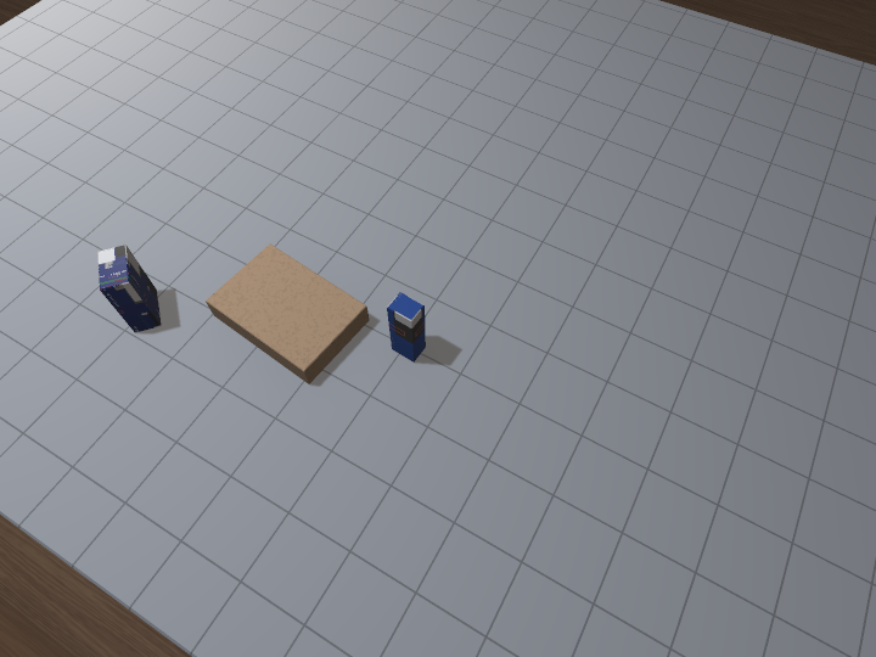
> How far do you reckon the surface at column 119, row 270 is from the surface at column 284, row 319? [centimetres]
14 cm
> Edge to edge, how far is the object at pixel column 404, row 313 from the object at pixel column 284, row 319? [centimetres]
4 cm
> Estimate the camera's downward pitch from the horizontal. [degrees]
59°
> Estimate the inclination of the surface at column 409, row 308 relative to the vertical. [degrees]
90°
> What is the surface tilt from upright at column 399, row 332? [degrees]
0°
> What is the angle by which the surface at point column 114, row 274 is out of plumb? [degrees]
90°
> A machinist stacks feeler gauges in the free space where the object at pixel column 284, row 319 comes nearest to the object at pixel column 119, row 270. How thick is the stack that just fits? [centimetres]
5 cm
